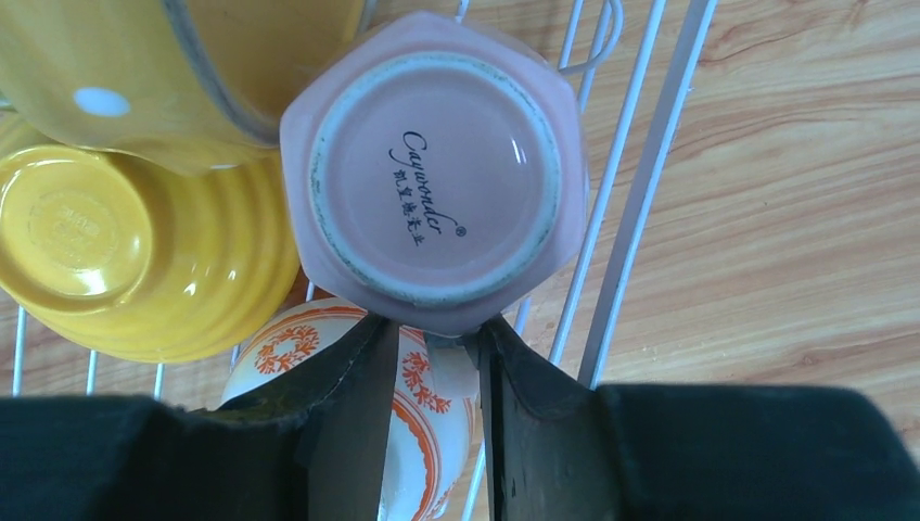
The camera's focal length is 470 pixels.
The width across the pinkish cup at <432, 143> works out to 0.066 meters.
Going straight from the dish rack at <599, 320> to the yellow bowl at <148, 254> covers 0.195 meters.
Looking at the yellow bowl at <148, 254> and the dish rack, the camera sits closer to the yellow bowl.
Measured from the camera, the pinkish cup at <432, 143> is 0.092 meters away.
